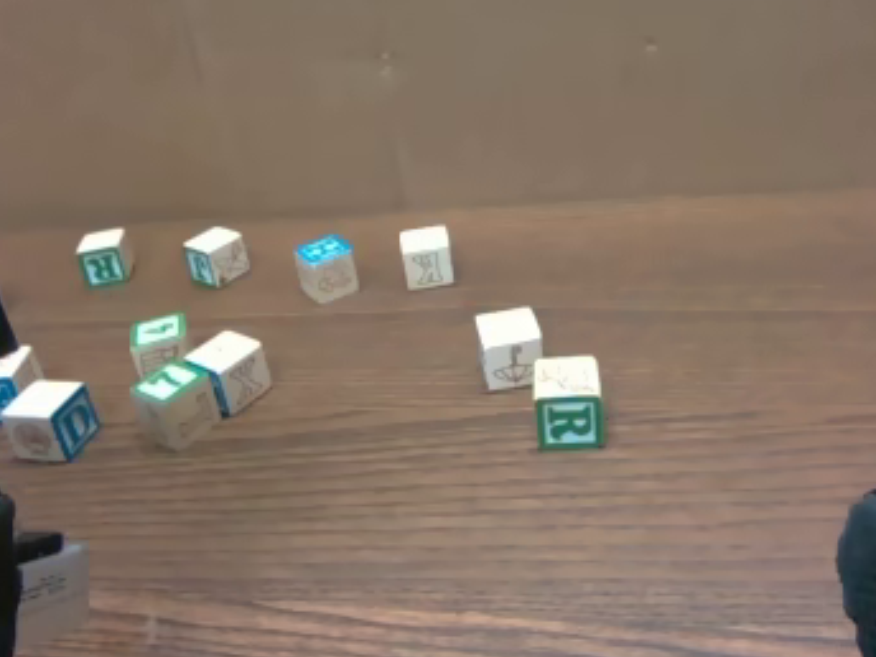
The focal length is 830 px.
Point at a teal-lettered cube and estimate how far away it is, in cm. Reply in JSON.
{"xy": [566, 373], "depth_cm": 38.6}
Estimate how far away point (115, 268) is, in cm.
60.3
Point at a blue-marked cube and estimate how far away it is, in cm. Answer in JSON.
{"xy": [52, 418], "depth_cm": 41.1}
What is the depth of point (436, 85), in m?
0.62
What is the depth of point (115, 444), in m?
0.43
